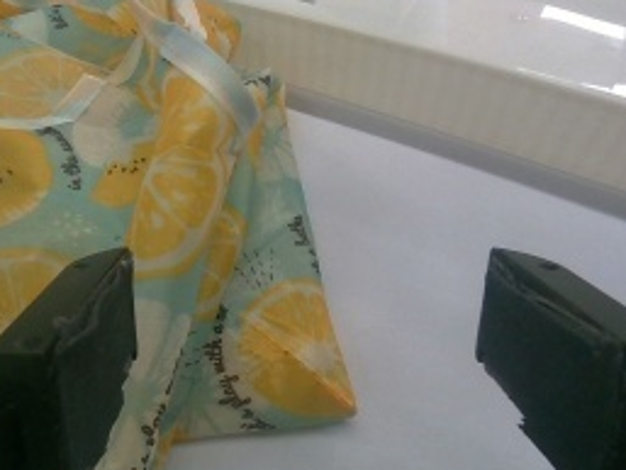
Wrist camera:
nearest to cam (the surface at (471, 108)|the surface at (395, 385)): The surface at (395, 385).
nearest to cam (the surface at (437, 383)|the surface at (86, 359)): The surface at (86, 359).
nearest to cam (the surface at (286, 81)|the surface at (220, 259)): The surface at (220, 259).
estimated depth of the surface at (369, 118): 23.7 cm.
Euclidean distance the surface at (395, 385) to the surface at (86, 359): 11.3 cm.
